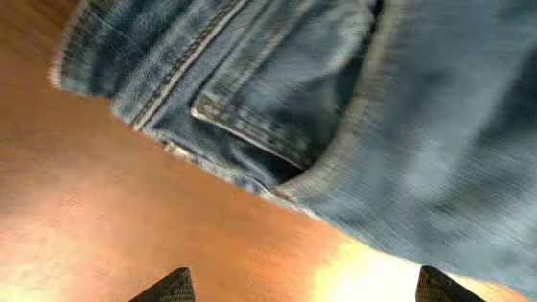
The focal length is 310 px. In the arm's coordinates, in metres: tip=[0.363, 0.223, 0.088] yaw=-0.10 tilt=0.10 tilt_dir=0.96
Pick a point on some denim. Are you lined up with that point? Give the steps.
Denim: pixel (404, 115)
Spot straight below the gripper: (299, 178)
Offset right in the picture ≈ 0.058 m
Offset up in the picture ≈ 0.034 m
Picture right, in the arm's axes = (cos(yaw), sin(yaw)) = (cos(-0.10), sin(-0.10)) = (0.995, -0.100)
Picture up, in the arm's axes = (-sin(yaw), cos(yaw)) = (0.100, 0.995)
Move = offset right · picture right + offset up · picture up = 0.058 · (0.995, -0.100) + 0.034 · (0.100, 0.995) = (0.061, 0.028) m
Goal = tip + move = (0.363, 0.223) + (0.061, 0.028) = (0.424, 0.251) m
Length of the move = √(0.061² + 0.028²) = 0.067 m
Lined up (within 0.02 m)? 0.067 ≥ 0.02, so no
